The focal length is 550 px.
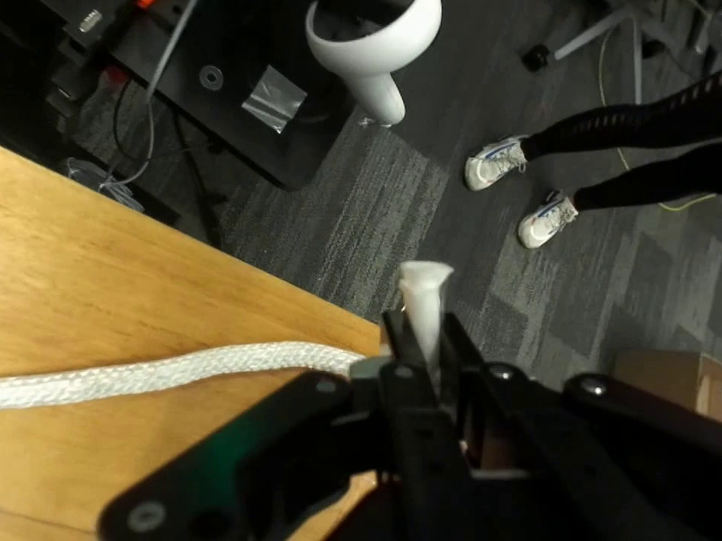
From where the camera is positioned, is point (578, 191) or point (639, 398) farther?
point (578, 191)

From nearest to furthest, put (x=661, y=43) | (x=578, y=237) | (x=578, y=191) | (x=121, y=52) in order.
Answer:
1. (x=121, y=52)
2. (x=578, y=191)
3. (x=578, y=237)
4. (x=661, y=43)

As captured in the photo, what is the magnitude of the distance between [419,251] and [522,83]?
2.135 ft

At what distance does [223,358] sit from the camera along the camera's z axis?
10.70 inches

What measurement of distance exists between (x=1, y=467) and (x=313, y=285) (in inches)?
40.03

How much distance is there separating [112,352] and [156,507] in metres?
0.188

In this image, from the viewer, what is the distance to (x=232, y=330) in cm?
28.2

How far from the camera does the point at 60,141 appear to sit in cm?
98.0

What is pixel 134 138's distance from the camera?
1.086 m

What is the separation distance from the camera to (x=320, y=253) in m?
1.256

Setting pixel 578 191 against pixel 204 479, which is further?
pixel 578 191

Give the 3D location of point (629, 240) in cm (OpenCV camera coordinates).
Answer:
(85.4, -9.7, 183.5)

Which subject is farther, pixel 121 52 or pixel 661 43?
pixel 661 43

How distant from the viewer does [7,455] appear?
0.225 metres

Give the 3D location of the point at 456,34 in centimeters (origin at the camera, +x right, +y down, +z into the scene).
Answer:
(25.8, -64.8, 154.2)

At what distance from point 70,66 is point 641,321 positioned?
1827 millimetres

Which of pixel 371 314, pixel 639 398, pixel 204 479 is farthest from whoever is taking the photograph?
pixel 371 314

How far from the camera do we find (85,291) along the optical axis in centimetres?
24.8

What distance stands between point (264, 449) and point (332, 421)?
0.020 meters

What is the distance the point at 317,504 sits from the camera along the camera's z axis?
0.383 ft

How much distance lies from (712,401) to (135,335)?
1.893 meters

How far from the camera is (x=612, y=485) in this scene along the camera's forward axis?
87 mm

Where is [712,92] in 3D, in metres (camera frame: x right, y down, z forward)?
(0.652, -0.332, 1.082)
